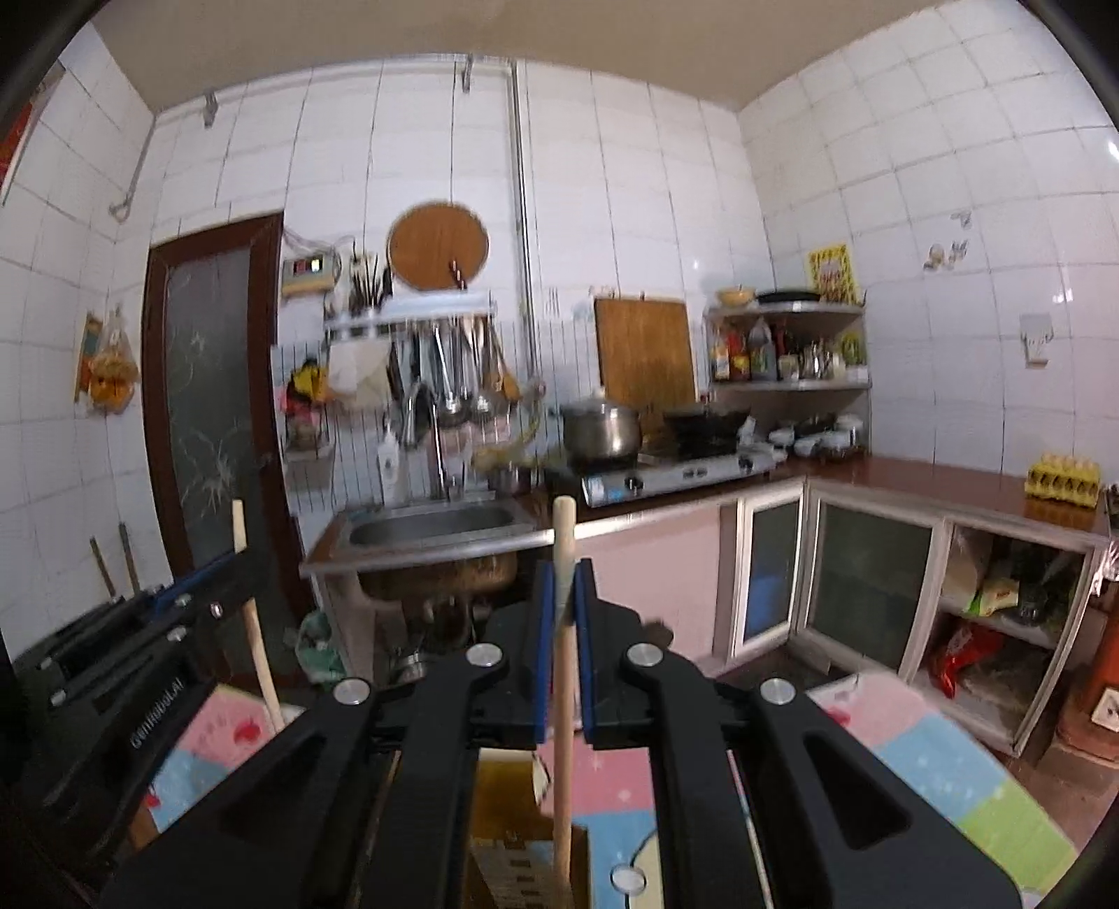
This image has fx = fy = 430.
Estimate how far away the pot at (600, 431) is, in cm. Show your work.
True size ≈ 22.6 cm
Edges: (563, 429), (638, 422)
Apparent size = √((638 - 563)² + (429 - 422)²) = 75 px
Distance from the camera = focal length × true size / apparent size = 430 × 22.6 / 75 = 129.6 cm
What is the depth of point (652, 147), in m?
1.634
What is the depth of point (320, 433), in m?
1.224
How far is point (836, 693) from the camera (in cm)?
32.2
